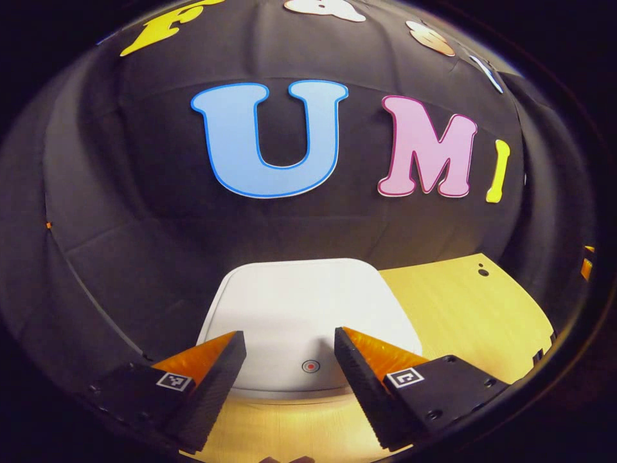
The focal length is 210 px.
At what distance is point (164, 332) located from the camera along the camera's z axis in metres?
0.511

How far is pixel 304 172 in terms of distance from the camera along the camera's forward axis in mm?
430

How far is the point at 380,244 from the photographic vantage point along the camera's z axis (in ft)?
2.011

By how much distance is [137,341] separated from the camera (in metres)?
0.413

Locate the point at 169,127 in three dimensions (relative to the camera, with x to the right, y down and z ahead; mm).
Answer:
(-287, -257, 310)

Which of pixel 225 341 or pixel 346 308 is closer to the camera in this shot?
pixel 225 341

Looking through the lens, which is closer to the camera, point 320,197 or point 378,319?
point 378,319

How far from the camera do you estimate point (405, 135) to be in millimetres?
410

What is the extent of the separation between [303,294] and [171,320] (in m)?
0.625

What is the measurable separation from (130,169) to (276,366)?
20.95 inches

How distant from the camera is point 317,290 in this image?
240 millimetres

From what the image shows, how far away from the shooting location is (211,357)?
0.090 meters

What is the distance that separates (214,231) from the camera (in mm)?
491

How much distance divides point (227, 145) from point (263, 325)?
1.233ft

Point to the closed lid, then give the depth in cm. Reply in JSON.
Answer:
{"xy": [311, 321], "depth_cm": 19.3}

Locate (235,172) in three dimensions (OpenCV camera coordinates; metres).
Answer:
(-0.151, -0.144, 0.398)

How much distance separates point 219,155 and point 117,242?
398mm

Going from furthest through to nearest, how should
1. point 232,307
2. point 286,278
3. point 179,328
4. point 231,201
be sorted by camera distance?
point 179,328 > point 231,201 > point 286,278 > point 232,307
